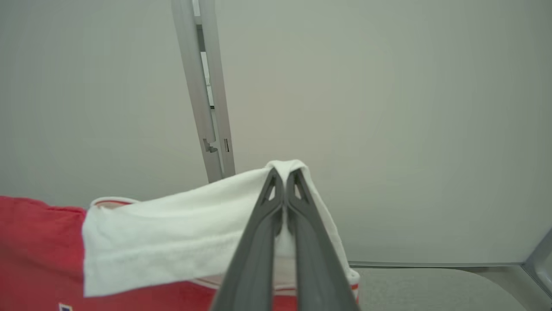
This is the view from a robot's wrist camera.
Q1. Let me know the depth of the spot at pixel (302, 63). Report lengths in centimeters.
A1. 45.0 centimeters.

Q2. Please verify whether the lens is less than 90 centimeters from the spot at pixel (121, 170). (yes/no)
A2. Yes.

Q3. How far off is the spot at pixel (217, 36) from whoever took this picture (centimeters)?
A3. 43.7 centimeters.

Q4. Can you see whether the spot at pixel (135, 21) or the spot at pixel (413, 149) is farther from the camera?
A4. The spot at pixel (413, 149).

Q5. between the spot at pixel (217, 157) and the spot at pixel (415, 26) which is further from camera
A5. The spot at pixel (217, 157).

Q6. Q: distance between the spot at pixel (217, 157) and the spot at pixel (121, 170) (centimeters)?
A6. 27.8 centimeters.

